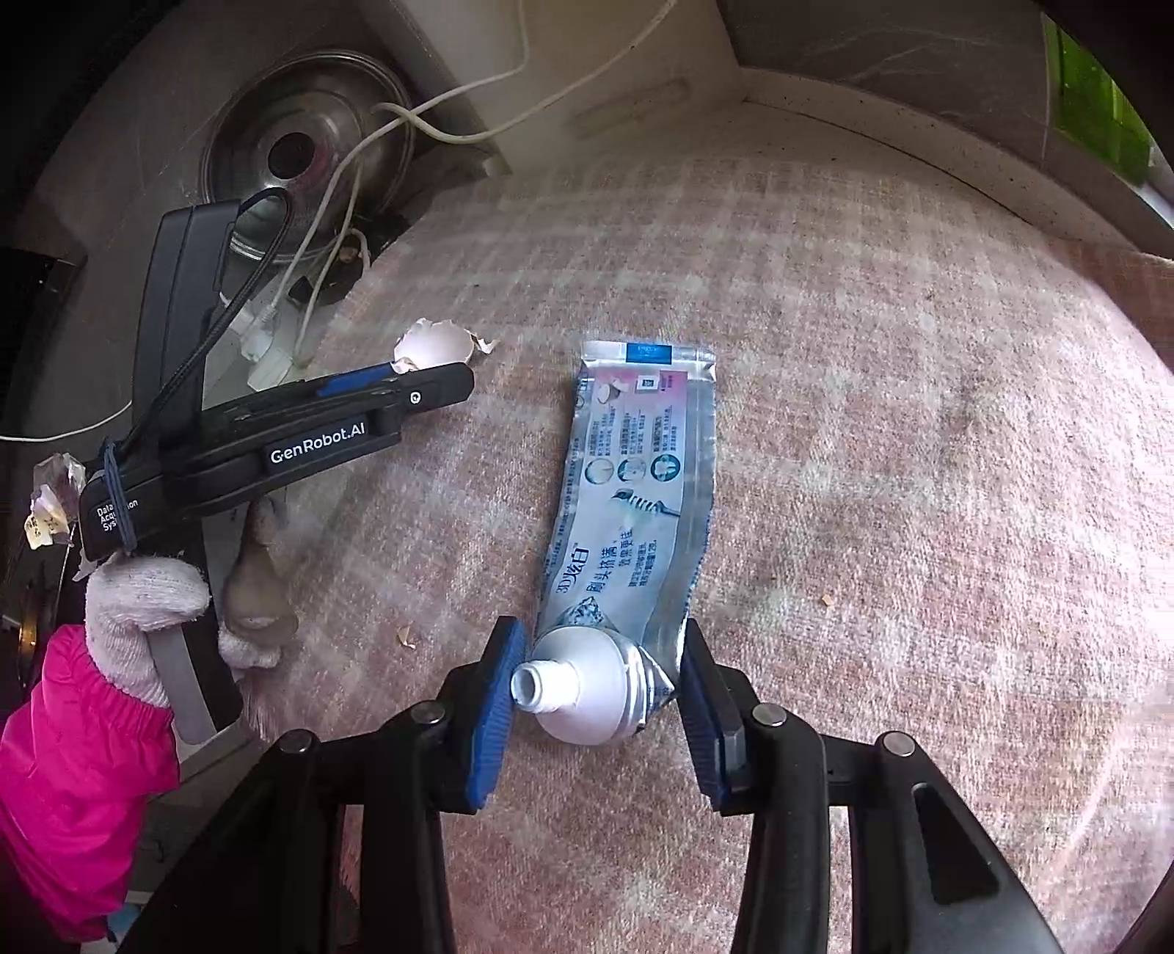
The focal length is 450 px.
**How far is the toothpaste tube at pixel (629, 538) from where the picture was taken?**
141 millimetres

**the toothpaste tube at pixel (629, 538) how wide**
50 millimetres

